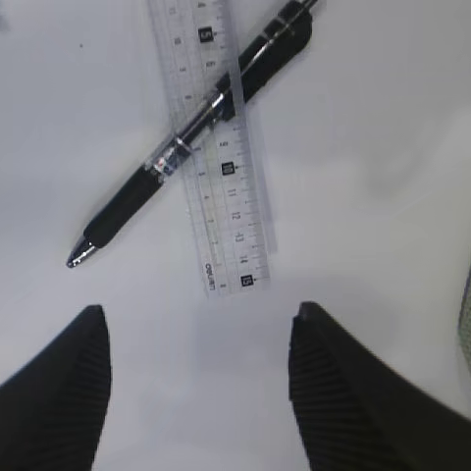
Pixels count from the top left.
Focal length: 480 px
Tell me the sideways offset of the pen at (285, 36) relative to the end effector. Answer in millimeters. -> Looks like 35 mm right.
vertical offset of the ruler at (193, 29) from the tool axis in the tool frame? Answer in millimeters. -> It's 62 mm up.
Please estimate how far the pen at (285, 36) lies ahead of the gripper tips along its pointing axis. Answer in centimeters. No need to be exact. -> About 9 cm, forward only.
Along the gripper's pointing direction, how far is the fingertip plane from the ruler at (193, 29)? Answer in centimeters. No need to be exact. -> Roughly 9 cm ahead of the tips.
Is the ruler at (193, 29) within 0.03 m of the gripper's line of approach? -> No
